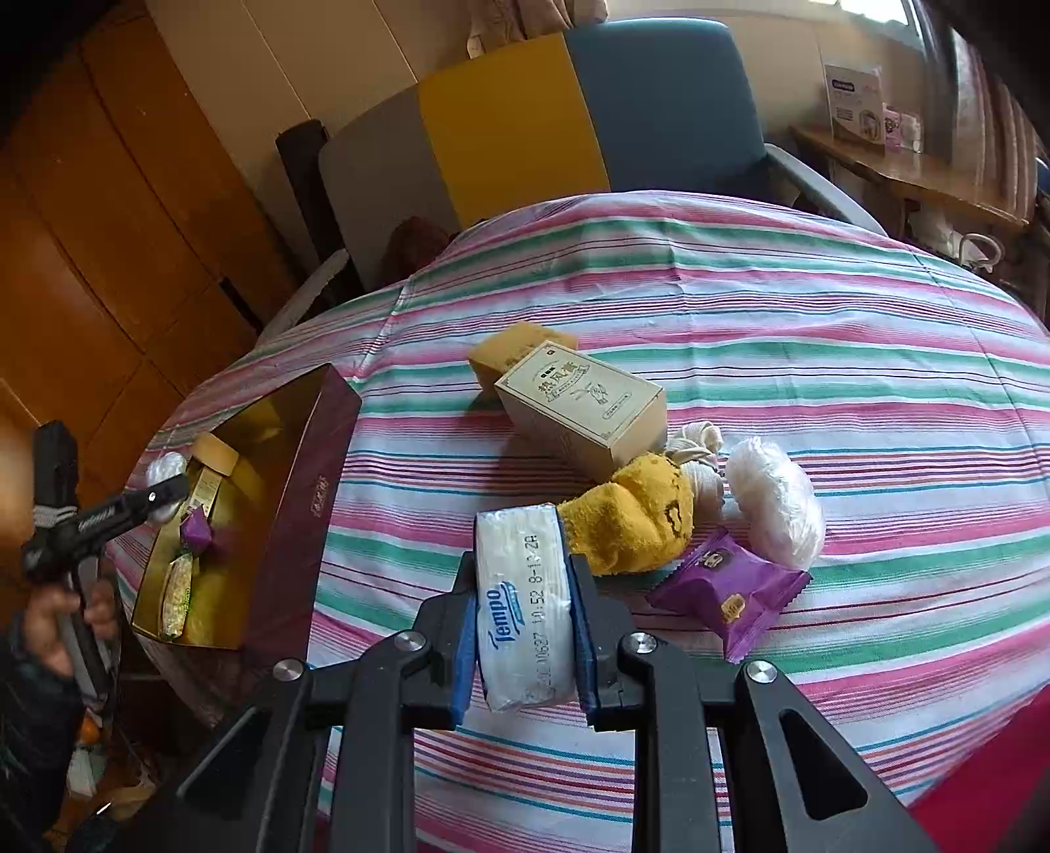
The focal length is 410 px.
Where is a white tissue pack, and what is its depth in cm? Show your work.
Position in the image: (525, 603)
Edge pixels: (478, 611), (570, 604)
Size in pixels = sqrt((570 - 478)**2 + (611 - 604)**2) = 92 px
Actual size ~ 2.2 cm
Depth = focal length * actual size / size in pixels = 410 * 2.2 / 92 = 9.8 cm
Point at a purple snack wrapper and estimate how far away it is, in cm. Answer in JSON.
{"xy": [729, 590], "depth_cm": 14.7}
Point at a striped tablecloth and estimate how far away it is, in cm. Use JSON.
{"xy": [819, 315], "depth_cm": 26.1}
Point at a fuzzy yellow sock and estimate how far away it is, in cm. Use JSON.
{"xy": [629, 518], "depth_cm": 16.3}
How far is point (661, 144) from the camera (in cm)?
61.5
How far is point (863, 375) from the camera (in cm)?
21.7
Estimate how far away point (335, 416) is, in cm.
33.1
